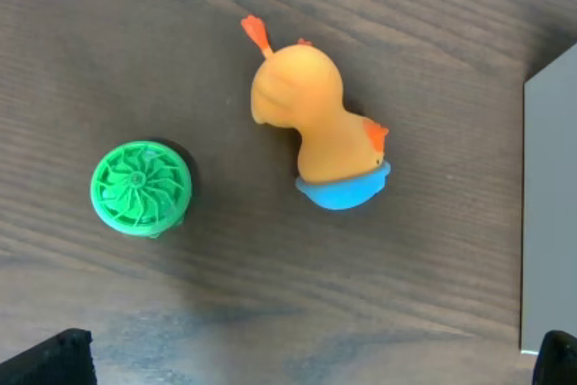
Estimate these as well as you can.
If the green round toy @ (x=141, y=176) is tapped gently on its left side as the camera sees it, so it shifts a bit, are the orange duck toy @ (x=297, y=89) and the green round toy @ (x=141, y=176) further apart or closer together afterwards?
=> Closer together.
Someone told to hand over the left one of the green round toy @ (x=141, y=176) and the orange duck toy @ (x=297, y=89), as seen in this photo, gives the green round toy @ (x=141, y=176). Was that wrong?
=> No.
